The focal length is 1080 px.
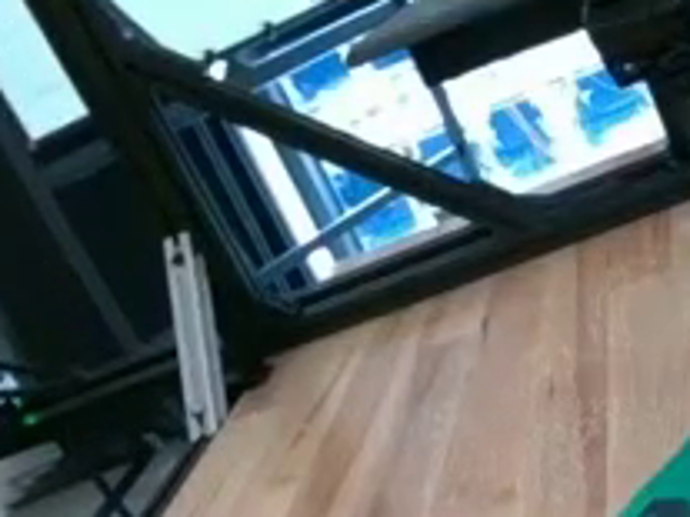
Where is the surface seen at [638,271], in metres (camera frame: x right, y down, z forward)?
(0.178, 0.007, 0.639)

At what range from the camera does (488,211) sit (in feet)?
2.496

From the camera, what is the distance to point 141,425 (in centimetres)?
88.7

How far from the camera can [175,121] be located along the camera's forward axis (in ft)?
2.712

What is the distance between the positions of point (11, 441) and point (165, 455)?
22.8cm

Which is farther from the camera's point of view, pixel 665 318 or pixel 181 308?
pixel 181 308

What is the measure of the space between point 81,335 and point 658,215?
2573 mm

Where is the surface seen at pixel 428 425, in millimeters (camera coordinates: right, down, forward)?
(45, 89, 576)

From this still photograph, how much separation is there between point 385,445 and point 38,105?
2.525 m

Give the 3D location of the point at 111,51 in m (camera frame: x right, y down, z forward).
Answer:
(-0.146, -0.133, 0.772)

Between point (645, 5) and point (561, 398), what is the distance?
283mm

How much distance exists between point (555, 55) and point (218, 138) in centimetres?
44.7

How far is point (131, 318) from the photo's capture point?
10.038ft

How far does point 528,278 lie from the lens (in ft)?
2.352

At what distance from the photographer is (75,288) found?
9.967ft

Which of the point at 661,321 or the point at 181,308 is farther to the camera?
the point at 181,308

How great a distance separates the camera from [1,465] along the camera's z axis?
38.29 inches

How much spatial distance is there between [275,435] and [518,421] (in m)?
0.196

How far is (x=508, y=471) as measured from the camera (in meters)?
0.488

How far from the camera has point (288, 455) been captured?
0.637 m
